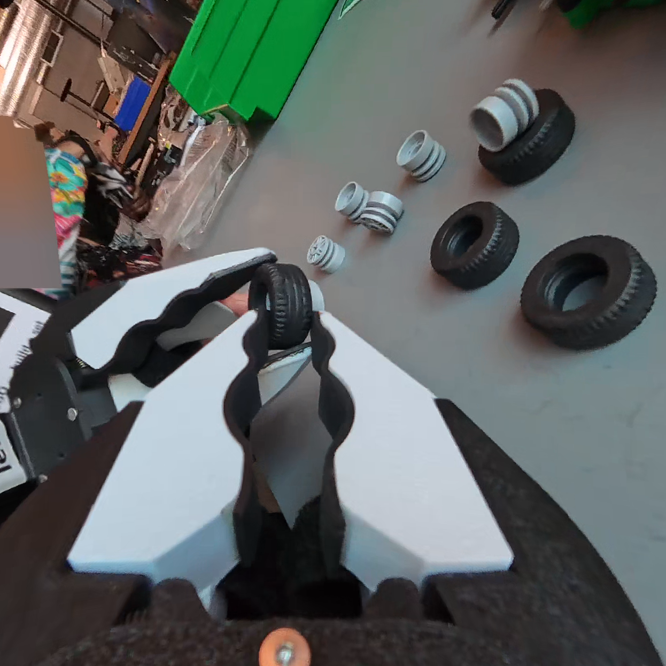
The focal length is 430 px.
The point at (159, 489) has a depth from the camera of 70 millimeters.
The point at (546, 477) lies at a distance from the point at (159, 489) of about 103 millimeters.
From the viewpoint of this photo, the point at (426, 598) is 62 millimeters away.
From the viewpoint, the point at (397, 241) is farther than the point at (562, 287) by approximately 81 millimeters.
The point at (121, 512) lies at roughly 66 millimeters from the camera.
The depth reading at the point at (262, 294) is 153 millimeters.
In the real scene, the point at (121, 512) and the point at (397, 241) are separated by 181 millimeters, point to point.
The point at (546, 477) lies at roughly 122 millimeters from the camera.
